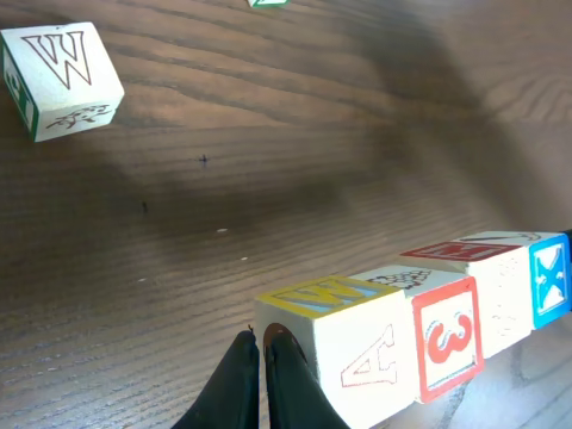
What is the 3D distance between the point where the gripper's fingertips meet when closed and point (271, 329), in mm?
6

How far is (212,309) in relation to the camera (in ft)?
0.573

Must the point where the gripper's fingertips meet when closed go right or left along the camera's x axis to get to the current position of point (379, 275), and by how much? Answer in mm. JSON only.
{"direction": "right", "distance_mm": 35}

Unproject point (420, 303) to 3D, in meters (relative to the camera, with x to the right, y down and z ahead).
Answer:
(0.035, 0.023, 0.103)

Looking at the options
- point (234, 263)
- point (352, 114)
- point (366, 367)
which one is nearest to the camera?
point (366, 367)

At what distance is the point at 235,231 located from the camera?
7.46 inches

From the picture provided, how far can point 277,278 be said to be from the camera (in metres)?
0.199

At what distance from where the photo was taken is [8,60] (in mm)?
124

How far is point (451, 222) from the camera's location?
30.5 centimetres

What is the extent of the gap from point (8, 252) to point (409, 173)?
24.5 cm

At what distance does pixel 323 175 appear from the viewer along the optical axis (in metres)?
0.233

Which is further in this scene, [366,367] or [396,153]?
[396,153]

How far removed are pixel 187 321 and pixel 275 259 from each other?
0.183 ft

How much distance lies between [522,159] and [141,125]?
0.385 metres

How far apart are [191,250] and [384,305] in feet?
0.338

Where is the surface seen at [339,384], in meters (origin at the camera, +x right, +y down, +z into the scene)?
(0.012, 0.038, 0.087)

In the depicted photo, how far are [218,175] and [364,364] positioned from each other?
0.124m

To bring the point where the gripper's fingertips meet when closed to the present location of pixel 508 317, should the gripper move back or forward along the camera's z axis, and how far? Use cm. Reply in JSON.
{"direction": "forward", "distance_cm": 3.2}

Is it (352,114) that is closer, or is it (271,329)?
(271,329)

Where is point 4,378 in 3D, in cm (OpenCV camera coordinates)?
(-9.6, 5.6, 12.5)

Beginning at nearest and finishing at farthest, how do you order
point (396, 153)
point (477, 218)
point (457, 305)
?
1. point (457, 305)
2. point (396, 153)
3. point (477, 218)

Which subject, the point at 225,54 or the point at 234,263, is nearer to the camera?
the point at 234,263

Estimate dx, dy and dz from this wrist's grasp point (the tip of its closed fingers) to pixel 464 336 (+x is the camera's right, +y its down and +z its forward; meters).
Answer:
(0.057, 0.001, 0.018)

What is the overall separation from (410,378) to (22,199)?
0.143 metres

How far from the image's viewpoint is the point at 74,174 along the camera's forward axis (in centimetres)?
15.0

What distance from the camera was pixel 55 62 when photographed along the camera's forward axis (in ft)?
0.412

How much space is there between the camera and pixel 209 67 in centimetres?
19.9
